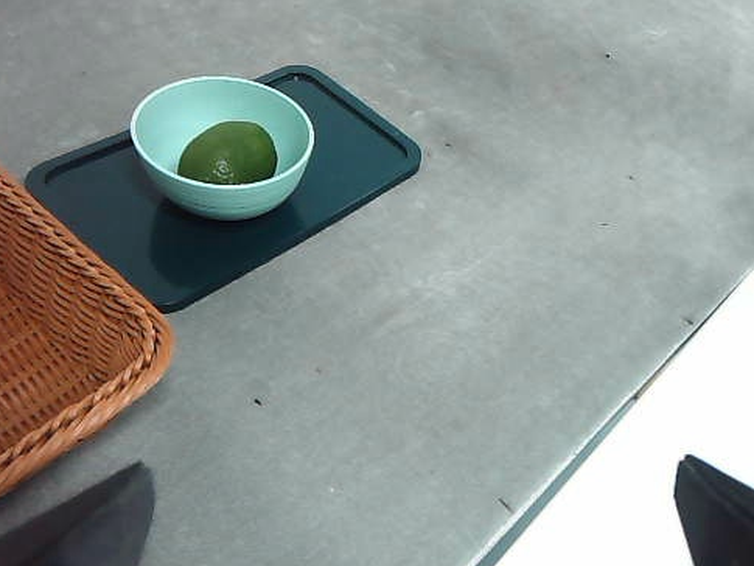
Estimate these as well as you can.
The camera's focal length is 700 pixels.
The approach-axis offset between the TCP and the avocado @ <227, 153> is 39 cm.
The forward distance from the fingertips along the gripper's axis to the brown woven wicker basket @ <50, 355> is 27 cm.
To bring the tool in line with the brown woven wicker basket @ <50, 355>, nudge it left.
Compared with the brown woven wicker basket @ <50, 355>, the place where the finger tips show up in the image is lower.
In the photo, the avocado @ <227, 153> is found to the left of the gripper.
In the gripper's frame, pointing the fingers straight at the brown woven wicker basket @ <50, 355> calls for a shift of 21 cm left and 10 cm down.
